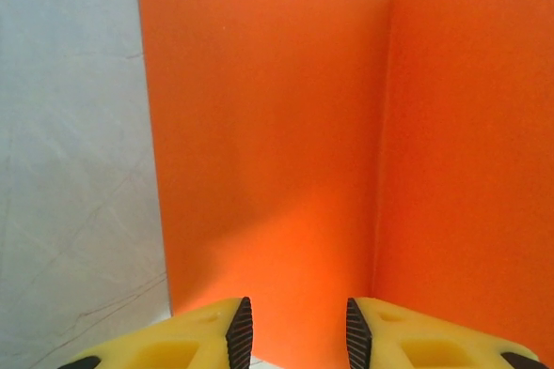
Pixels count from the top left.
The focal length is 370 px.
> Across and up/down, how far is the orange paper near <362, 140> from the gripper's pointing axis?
0.9 in right; 1.0 in up
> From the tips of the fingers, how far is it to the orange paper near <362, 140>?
2.7 in
